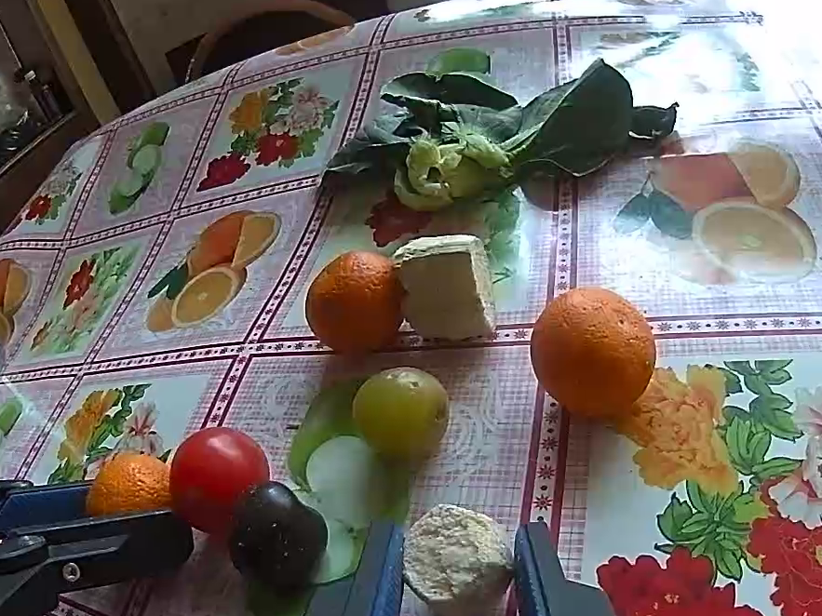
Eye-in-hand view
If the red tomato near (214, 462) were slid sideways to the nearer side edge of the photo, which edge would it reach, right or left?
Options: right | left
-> left
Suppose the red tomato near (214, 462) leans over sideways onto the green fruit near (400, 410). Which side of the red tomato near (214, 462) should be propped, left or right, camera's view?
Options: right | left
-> right
